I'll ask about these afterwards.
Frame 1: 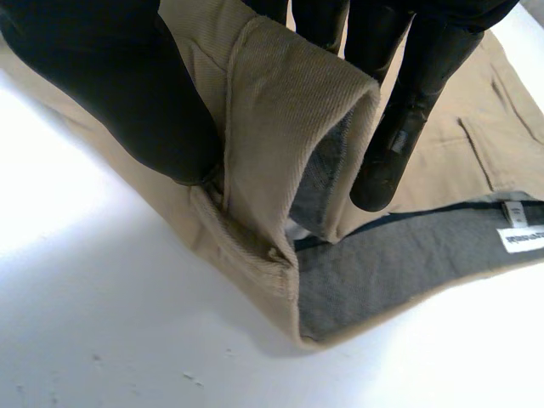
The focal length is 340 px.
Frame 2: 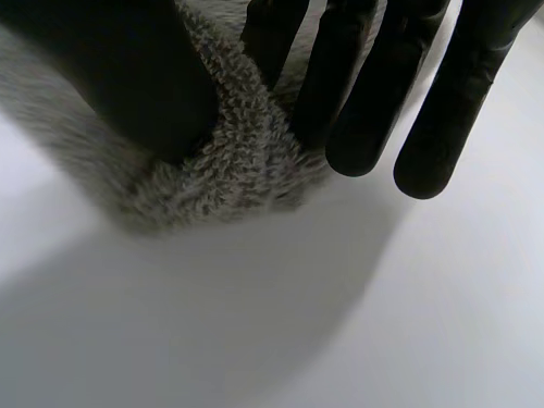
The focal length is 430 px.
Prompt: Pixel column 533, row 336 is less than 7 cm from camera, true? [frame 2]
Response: No.

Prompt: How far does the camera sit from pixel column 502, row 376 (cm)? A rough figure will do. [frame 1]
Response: Approximately 17 cm.

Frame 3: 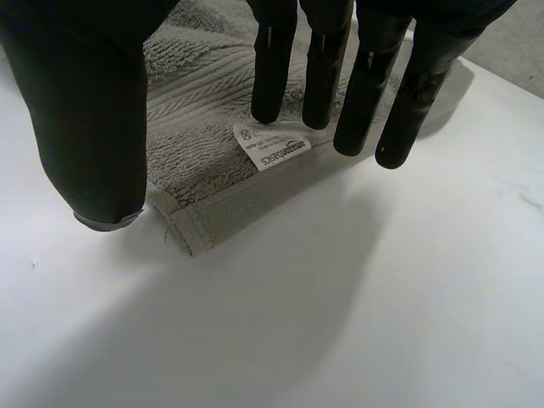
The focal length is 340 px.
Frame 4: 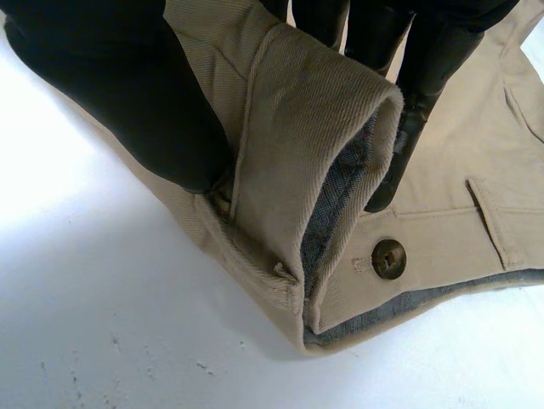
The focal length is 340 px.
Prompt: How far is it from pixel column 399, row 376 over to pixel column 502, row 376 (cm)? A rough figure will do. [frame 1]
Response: Approximately 7 cm.

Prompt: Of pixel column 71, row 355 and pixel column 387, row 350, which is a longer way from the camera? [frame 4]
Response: Pixel column 387, row 350.

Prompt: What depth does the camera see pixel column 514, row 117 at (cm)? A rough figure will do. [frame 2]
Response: Approximately 28 cm.

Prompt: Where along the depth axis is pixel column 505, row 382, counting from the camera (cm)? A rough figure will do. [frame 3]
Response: Approximately 15 cm.

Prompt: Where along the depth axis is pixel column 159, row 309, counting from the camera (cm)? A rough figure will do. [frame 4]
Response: Approximately 13 cm.

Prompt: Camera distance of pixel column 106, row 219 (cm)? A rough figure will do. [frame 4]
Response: Approximately 14 cm.

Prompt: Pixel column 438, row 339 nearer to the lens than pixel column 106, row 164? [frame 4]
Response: No.

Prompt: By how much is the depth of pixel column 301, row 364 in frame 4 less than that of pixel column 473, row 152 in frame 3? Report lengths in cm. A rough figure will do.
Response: 13 cm.

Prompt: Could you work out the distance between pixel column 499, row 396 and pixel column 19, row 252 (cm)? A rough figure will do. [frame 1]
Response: Approximately 23 cm.

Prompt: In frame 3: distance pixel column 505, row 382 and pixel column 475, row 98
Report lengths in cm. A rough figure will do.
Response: Approximately 34 cm.

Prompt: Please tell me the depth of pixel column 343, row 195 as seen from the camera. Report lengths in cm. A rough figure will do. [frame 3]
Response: Approximately 19 cm.

